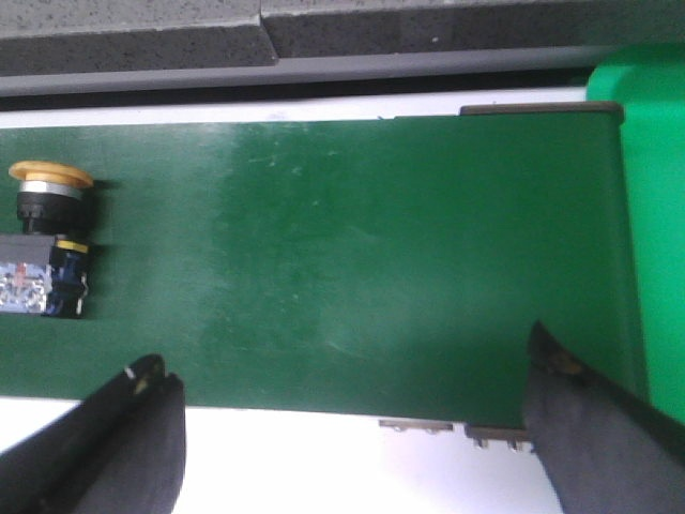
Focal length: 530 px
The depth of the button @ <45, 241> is 25.3 cm.
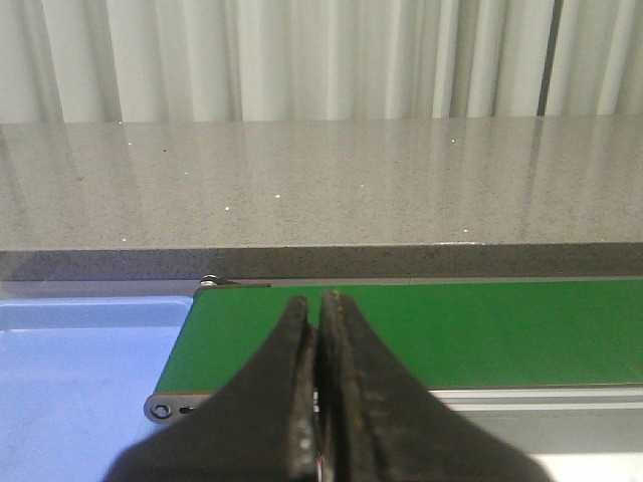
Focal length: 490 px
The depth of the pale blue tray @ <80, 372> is 50.7 cm.
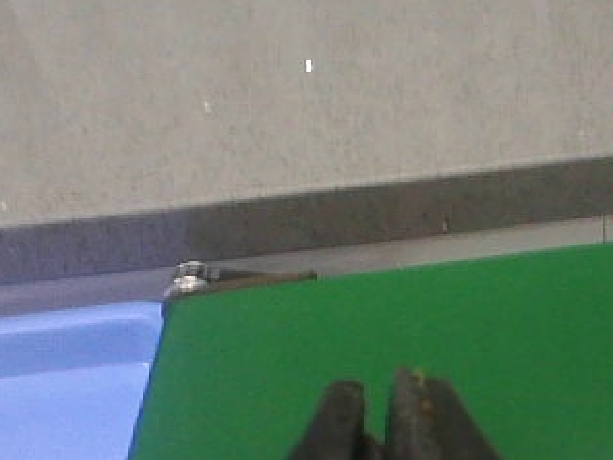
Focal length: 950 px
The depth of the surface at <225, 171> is 53.7 cm.
